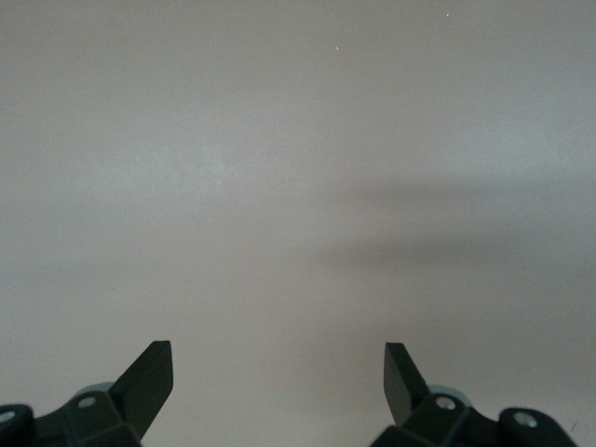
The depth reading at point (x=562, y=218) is 51.3 centimetres.
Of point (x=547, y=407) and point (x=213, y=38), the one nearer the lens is point (x=213, y=38).
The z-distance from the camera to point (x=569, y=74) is 48.3 centimetres.
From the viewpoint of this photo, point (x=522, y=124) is 49.5 centimetres away.
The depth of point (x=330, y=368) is 56.6 centimetres.
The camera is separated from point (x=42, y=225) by 54.7 centimetres.
